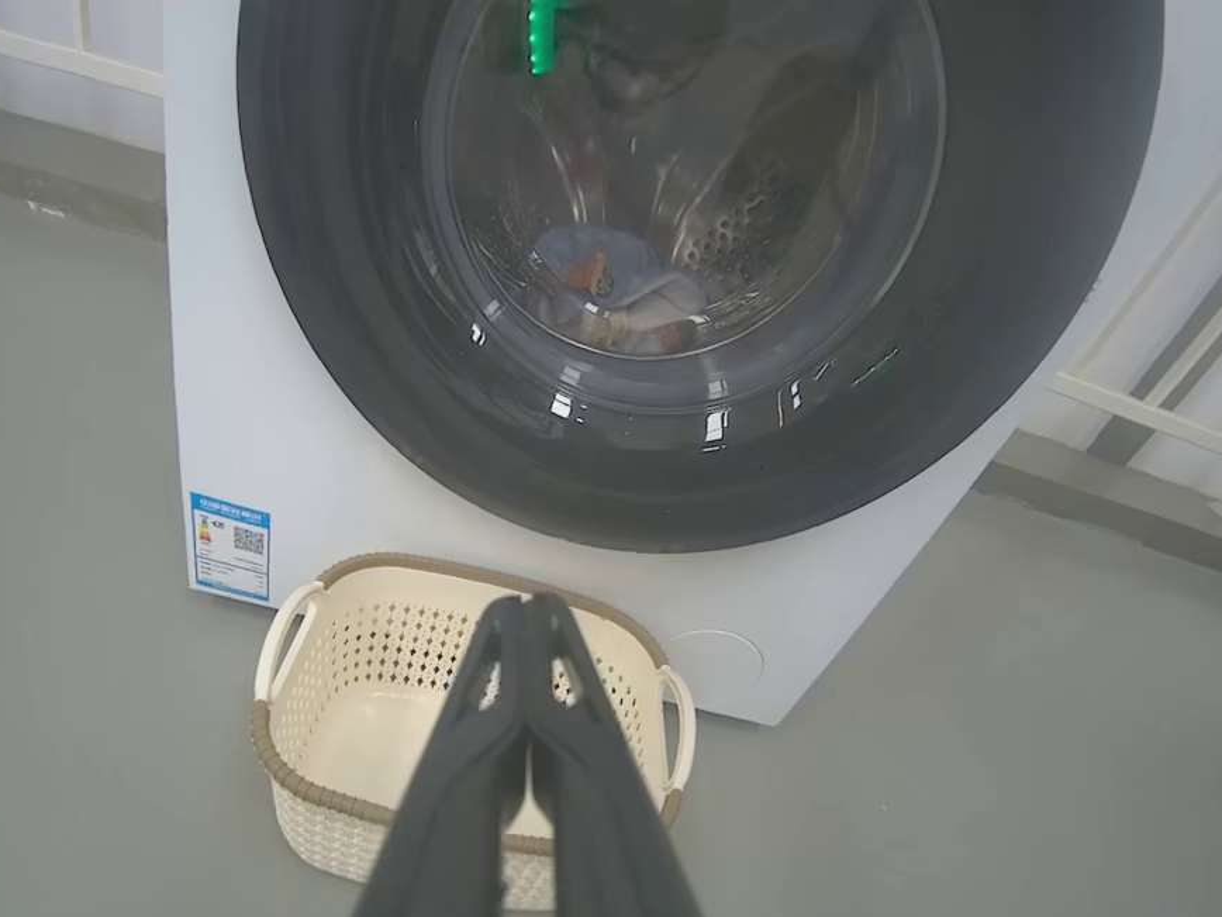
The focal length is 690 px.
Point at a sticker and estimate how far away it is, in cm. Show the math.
Location: (230, 526)
Opposite edges: (193, 547), (268, 548)
Size in the image = √((268 - 193)² + (548 - 547)²) = 75 px
Real size ≈ 6.5 cm
Distance from the camera = focal length × real size / size in the image = 690 × 6.5 / 75 = 59.8 cm
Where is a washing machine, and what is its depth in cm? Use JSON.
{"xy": [642, 283], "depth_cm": 51.4}
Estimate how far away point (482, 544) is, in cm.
55.1
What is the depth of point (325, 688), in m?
0.551
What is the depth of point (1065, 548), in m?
1.232
